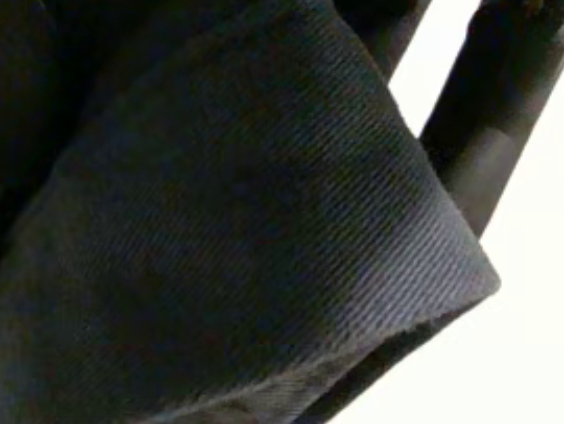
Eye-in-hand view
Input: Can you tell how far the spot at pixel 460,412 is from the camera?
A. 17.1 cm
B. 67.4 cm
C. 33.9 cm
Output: B
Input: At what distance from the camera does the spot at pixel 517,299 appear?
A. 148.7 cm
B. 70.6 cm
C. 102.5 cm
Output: B
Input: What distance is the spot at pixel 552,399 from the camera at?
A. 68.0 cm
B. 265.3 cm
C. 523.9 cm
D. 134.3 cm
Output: A
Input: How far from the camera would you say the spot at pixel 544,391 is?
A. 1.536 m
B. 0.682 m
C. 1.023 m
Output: B
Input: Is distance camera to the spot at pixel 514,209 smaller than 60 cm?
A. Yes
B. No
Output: B
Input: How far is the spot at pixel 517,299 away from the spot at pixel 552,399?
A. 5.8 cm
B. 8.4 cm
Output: B
